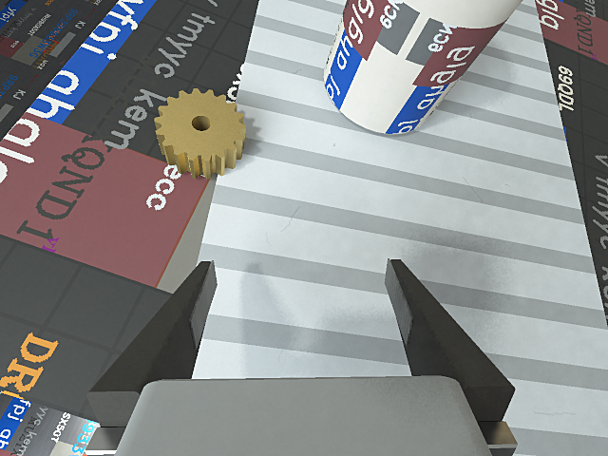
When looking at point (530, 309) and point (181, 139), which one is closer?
point (181, 139)

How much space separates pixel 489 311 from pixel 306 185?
119 mm

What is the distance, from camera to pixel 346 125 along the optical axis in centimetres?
21.5

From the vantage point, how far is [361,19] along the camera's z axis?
0.166 metres

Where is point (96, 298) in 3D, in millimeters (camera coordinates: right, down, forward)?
(-91, 31, 155)

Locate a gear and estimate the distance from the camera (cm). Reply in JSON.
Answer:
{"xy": [200, 144], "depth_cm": 17.0}

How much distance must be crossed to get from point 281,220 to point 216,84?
0.312 ft

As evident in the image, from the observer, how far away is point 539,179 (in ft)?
0.761

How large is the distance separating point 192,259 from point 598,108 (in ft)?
1.056

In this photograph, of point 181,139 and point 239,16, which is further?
point 239,16

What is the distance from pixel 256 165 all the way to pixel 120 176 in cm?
6.8

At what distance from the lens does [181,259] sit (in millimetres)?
168

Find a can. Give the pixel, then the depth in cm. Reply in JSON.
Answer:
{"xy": [406, 57], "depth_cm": 16.4}

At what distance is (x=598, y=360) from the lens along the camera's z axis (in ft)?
0.628

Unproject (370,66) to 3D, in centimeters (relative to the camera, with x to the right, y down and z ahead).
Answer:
(3.3, -8.0, 17.7)

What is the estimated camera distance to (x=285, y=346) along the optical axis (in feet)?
0.528

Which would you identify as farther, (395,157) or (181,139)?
(395,157)

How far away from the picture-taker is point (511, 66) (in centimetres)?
27.0

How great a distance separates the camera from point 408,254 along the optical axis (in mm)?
192
